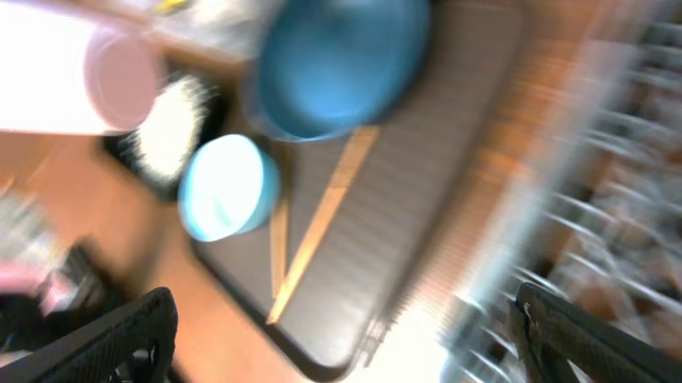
From the lens, pixel 256,278 is about 41.0 centimetres away.
Pixel 256,278 and pixel 299,66 sit about 25.9 centimetres from each other.
Pixel 72,311 and pixel 557,139 sit about 64.3 centimetres from each other.
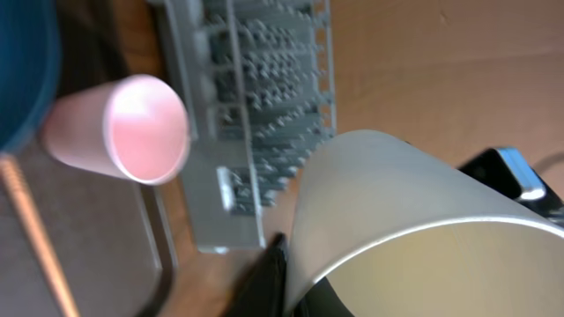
From the lens, pixel 305,269 is about 7.2 centimetres away.
Pixel 177,16 and pixel 549,151 sit about 90.1 centimetres from each other.
Pixel 340,48 and pixel 5,197 sit about 79.3 centimetres from each other.
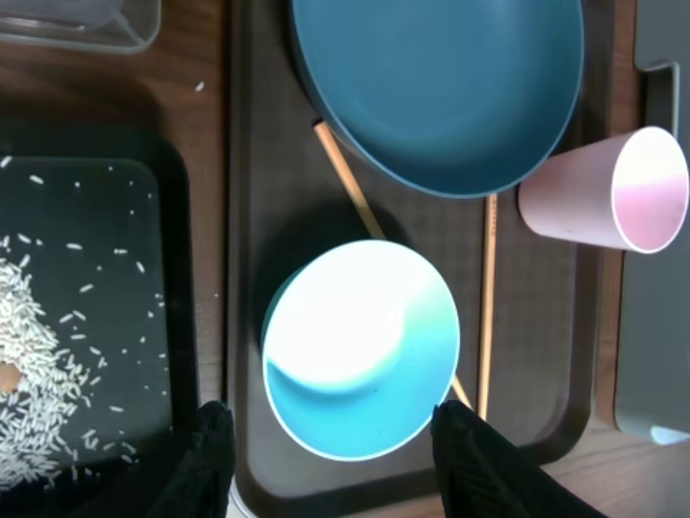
From the lens, pixel 640,344 is about 40.6 centimetres away.
Pixel 505,23 and pixel 174,281 sit about 27.9 centimetres from each other.
Pixel 582,305 and pixel 275,333 sit about 26.8 centimetres from each other.
